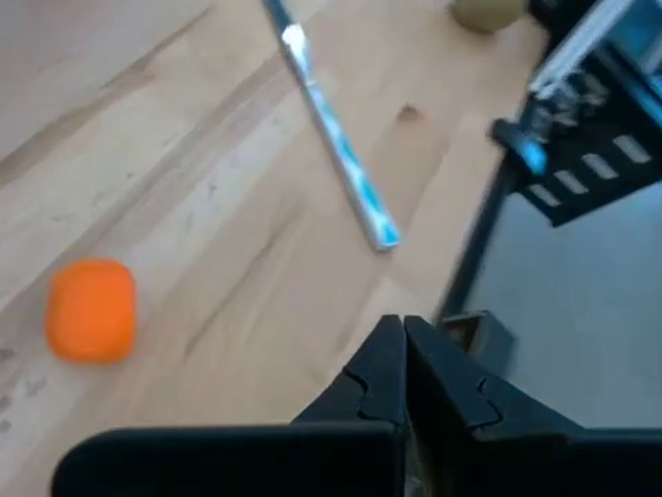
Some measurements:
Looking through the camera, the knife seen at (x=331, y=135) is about 29.3 centimeters away.
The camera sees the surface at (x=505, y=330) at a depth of 23.6 centimeters.
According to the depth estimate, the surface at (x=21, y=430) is 18.1 centimeters from the camera.
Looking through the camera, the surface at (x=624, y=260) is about 198.1 centimeters away.
